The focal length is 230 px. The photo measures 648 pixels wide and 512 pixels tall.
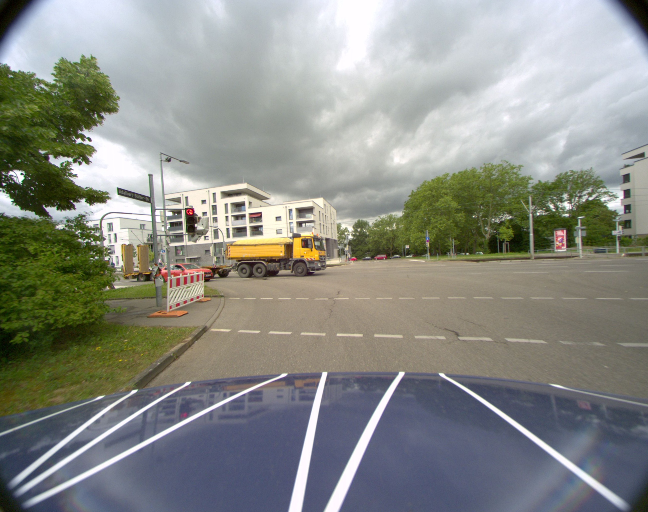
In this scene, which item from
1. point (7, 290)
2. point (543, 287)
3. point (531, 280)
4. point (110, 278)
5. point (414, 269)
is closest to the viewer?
point (7, 290)

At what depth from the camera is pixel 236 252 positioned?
1769cm

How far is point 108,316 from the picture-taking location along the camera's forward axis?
4.67 m

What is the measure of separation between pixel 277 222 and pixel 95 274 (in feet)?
149

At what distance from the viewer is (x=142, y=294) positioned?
1140 centimetres

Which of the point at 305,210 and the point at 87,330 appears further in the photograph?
the point at 305,210

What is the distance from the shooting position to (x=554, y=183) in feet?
141

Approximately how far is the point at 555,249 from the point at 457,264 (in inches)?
1155

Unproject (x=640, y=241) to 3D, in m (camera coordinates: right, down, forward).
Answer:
(49.19, -2.71, 35.49)

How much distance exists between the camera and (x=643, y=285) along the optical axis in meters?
7.91

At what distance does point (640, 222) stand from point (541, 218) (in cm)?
1455

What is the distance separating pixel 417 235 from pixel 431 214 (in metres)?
5.21

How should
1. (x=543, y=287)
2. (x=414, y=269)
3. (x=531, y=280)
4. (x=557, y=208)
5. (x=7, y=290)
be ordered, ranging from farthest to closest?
(x=557, y=208) → (x=414, y=269) → (x=531, y=280) → (x=543, y=287) → (x=7, y=290)

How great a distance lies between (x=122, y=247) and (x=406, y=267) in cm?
2666

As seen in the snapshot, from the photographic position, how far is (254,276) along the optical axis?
19.8m

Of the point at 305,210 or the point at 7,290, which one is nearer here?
the point at 7,290

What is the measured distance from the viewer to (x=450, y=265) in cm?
2230

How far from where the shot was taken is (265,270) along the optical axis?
17.1 m

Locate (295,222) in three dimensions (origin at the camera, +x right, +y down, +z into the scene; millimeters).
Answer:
(-6459, -7808, 49151)

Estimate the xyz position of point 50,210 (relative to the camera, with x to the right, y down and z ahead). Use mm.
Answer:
(-9159, -1615, 7591)

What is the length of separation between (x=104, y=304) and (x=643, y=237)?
61585 millimetres

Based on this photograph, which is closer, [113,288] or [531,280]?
[113,288]

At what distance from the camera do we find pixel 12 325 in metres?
3.28
